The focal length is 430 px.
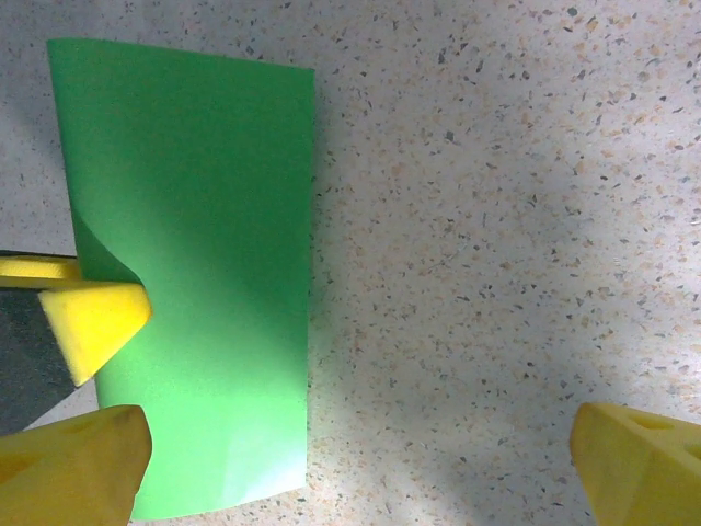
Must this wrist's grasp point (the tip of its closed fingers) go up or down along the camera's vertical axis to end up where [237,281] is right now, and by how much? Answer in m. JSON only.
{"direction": "up", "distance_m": 0.029}

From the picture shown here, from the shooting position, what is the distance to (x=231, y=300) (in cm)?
17.9

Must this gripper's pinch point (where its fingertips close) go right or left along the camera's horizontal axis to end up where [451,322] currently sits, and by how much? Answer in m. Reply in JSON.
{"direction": "right", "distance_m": 0.043}

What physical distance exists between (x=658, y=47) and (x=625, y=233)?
0.063 metres

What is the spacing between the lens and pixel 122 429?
0.085 metres

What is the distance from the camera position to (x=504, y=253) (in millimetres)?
175

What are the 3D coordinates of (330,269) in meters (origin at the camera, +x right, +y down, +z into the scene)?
(-0.011, 0.001, 0.212)

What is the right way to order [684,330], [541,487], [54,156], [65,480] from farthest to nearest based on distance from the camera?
[54,156]
[541,487]
[684,330]
[65,480]

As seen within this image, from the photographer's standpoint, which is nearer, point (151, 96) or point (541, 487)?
point (151, 96)

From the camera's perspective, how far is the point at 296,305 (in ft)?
0.631

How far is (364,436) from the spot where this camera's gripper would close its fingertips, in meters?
0.136

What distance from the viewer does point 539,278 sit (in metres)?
0.171

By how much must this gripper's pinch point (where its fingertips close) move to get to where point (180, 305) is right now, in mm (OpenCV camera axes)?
(-71, -19, 79)

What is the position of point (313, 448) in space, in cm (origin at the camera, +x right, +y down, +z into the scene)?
(-2.1, 9.9, 23.4)

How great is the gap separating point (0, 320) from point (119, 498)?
0.271ft

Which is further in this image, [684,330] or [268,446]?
[268,446]

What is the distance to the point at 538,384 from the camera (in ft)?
0.581

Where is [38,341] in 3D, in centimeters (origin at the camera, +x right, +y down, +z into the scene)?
(-10.1, 2.4, 13.6)

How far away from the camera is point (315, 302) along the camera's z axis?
0.219 metres

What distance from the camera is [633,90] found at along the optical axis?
0.484ft

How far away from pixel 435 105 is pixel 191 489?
0.197 metres

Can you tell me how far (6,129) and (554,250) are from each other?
1.240 ft

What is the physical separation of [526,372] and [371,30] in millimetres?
160

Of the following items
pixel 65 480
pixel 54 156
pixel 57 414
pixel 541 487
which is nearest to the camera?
pixel 65 480

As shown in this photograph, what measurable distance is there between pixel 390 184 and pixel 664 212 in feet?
0.339

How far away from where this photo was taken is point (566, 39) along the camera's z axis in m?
0.154

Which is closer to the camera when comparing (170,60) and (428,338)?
(170,60)
